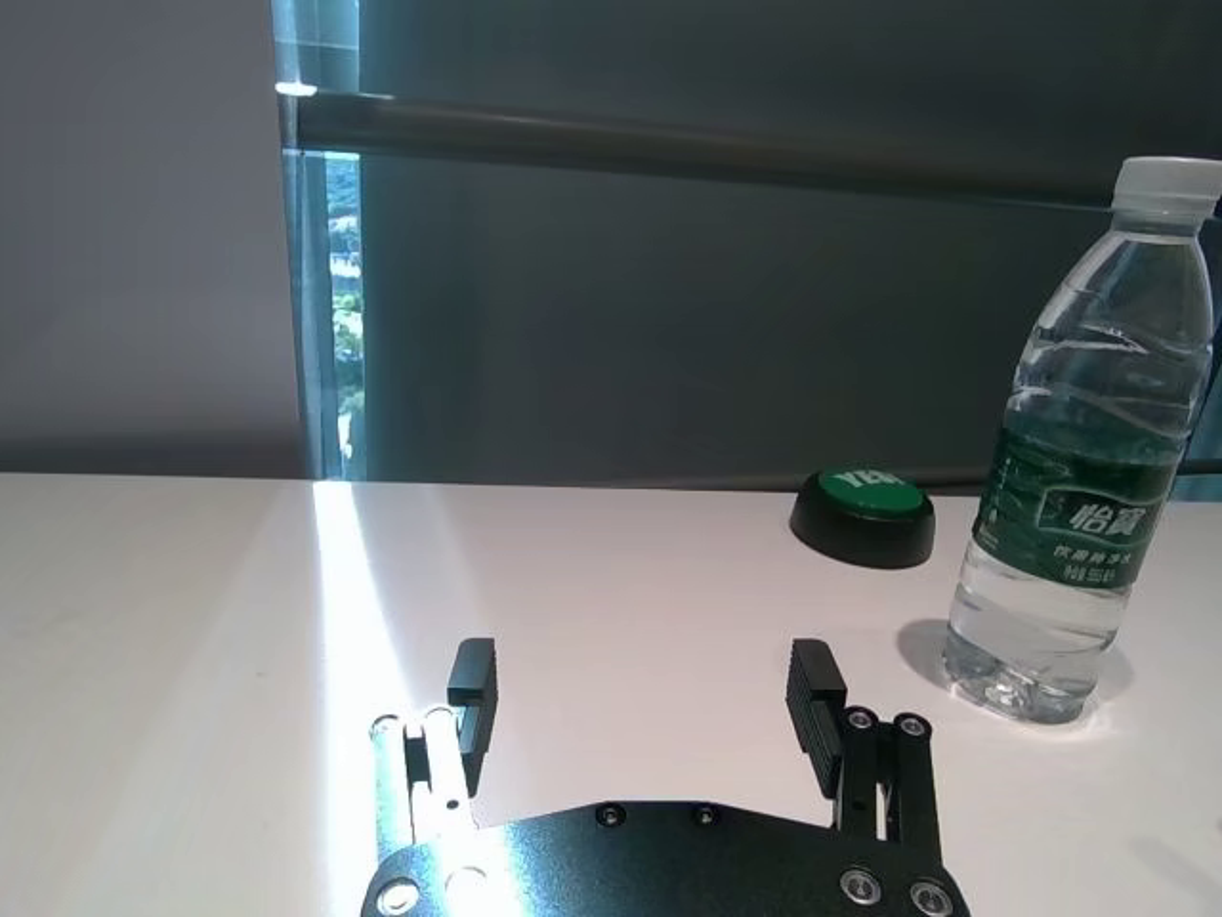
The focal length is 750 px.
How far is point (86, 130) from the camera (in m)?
0.43
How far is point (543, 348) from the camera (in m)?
0.97
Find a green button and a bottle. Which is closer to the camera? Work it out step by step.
Green button: at (863, 491), depth ≈ 45.1 cm
Bottle: at (1114, 367), depth ≈ 26.6 cm
Compare the depths: 26.6 < 45.1
Answer: bottle
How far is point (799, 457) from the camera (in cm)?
111.3
